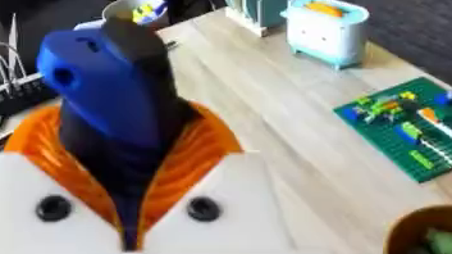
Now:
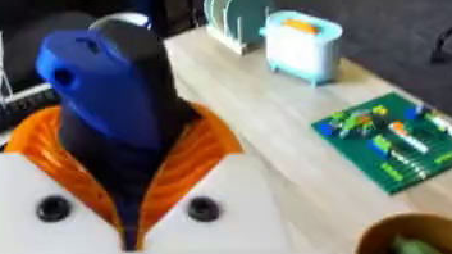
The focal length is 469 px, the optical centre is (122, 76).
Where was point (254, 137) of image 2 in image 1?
[274, 121]
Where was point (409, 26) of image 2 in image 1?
[433, 10]
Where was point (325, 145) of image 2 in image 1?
[350, 130]
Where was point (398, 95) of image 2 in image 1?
[428, 80]
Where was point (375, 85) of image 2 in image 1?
[403, 69]
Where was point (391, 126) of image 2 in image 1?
[420, 112]
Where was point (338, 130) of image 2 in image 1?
[364, 115]
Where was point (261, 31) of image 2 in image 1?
[282, 13]
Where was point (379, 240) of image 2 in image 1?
[410, 232]
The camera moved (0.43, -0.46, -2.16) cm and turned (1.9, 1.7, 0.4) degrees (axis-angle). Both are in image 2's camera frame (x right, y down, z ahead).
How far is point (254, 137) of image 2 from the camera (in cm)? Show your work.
In image 1: (274, 121)
Lens distortion: small
Without the rotation = (274, 121) rotated by (-1.9, -1.7, -0.4) degrees = (260, 135)
Disparity in x = 260 − 254 = 6 px, too small to triangulate
Estimated depth ≈ 73.4 cm
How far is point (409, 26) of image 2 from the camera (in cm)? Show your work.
In image 1: (433, 10)
Lens distortion: small
Without the rotation = (433, 10) rotated by (-1.9, -1.7, -0.4) degrees = (412, 25)
Disparity in x = 412 − 409 = 3 px, too small to triangulate
Estimated depth ≈ 253.4 cm
